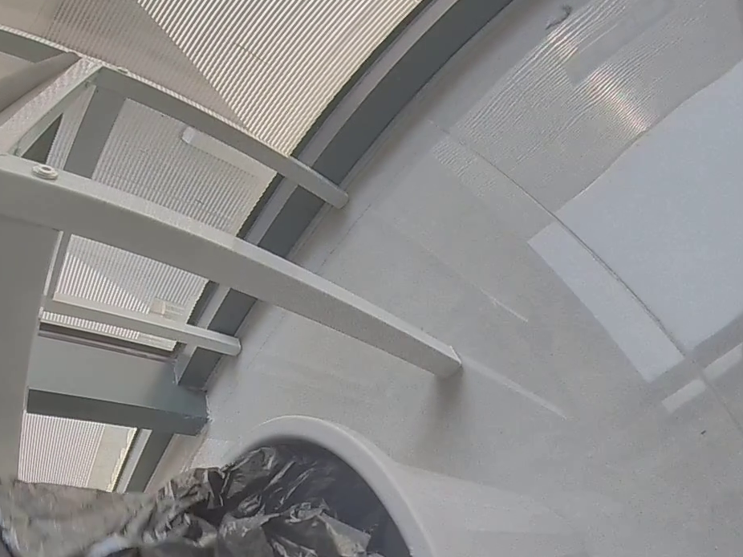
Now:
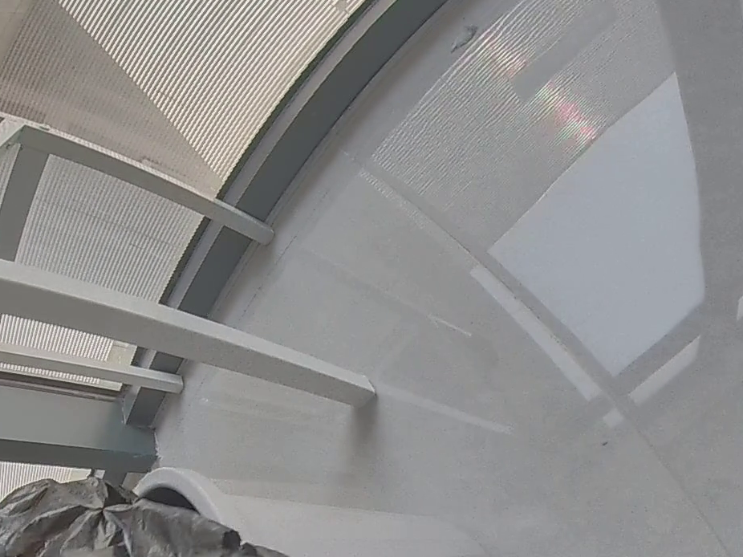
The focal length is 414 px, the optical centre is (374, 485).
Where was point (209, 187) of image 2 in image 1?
[281, 146]
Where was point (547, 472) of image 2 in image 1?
[641, 453]
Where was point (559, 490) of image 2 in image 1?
[652, 472]
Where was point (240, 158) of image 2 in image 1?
[314, 120]
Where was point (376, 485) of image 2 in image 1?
[455, 457]
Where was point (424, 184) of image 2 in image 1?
[517, 158]
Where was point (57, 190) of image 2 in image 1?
[131, 136]
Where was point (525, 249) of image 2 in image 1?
[625, 230]
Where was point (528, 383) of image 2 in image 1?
[625, 363]
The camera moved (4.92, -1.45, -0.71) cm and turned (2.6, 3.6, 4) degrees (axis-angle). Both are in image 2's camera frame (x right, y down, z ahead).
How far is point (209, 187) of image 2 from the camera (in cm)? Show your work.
In image 1: (281, 146)
Lens distortion: too large to triangulate
Depth by eye ≈ 56.3 cm
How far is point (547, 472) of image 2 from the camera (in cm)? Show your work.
In image 1: (641, 453)
Lens distortion: too large to triangulate
Depth by eye ≈ 29.3 cm
